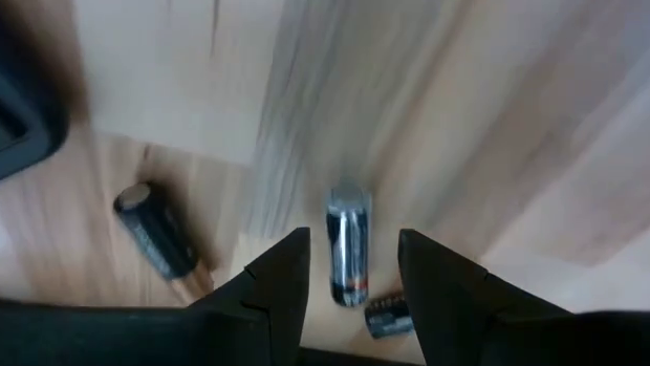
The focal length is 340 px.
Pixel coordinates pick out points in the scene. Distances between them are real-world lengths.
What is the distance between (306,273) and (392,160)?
0.132 feet

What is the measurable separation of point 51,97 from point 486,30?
104 millimetres

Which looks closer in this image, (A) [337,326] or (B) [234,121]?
(B) [234,121]

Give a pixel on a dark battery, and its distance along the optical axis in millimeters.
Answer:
(159, 239), 107 millimeters

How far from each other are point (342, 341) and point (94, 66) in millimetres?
149

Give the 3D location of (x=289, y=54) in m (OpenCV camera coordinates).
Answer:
(-0.008, -0.031, 0.081)

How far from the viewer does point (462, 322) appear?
6.6 centimetres

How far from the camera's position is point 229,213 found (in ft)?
0.373

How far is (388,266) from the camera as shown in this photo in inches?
5.09

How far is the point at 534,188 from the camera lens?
10.4 cm

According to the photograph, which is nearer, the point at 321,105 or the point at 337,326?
the point at 321,105

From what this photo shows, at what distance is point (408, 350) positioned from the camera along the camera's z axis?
170 mm

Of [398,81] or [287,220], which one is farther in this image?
[287,220]

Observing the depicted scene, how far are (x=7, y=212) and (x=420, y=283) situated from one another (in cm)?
13.7

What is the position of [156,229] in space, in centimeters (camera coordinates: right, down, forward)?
(-5.2, 1.4, 10.5)

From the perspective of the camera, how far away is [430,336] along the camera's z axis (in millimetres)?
81

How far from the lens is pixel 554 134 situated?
0.093 meters

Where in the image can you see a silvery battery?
[347, 253]

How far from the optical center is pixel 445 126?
9.2 cm
